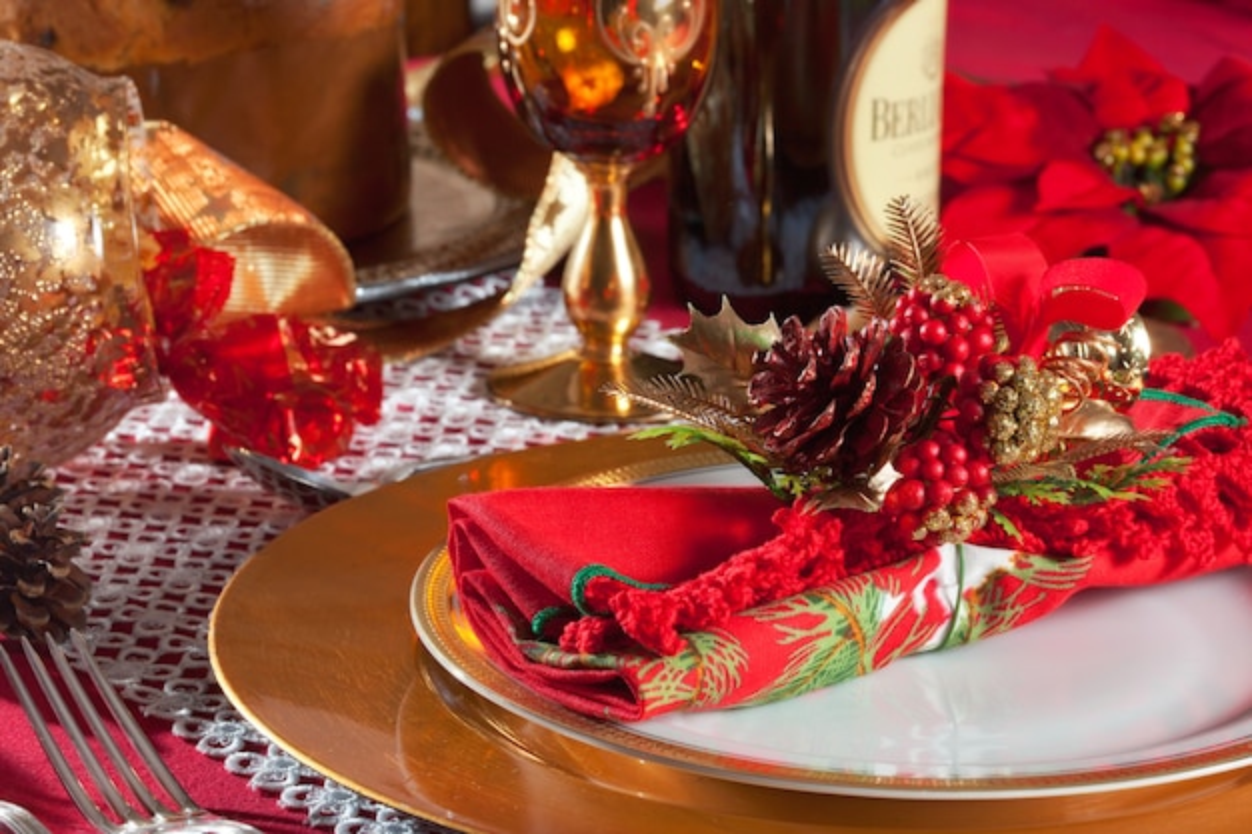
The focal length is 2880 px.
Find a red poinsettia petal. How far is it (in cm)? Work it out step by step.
Location: (1127, 83)
Edges: (1055, 71), (1185, 111)
Size in pixels = √((1185 − 1055)² + (111 − 71)²) = 136 px
Physical size ≈ 4.6 cm
Depth = focal length × physical size / size in pixels = 2880 × 4.6 / 136 = 97.4 cm
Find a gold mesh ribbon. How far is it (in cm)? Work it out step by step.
Location: (243, 227)
Edges: (139, 145), (347, 307)
Size in pixels = √((347 − 139)² + (307 − 145)²) = 264 px
Physical size ≈ 7.8 cm
Depth = focal length × physical size / size in pixels = 2880 × 7.8 / 264 = 85.1 cm
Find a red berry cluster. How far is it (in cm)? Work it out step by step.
Location: (959, 433)
Edges: (941, 541), (949, 281)
Size in pixels = √((949 − 941)² + (541 − 281)²) = 260 px
Physical size ≈ 6.0 cm
Depth = focal length × physical size / size in pixels = 2880 × 6.0 / 260 = 66.5 cm
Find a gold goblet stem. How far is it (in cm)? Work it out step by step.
Location: (595, 319)
Edges: (571, 419), (627, 167)
Size in pixels = √((627 − 571)² + (419 − 167)²) = 258 px
Physical size ≈ 8.1 cm
Depth = focal length × physical size / size in pixels = 2880 × 8.1 / 258 = 90.4 cm
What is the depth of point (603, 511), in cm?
66.0
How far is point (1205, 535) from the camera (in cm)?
68.2
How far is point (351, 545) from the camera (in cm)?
71.6
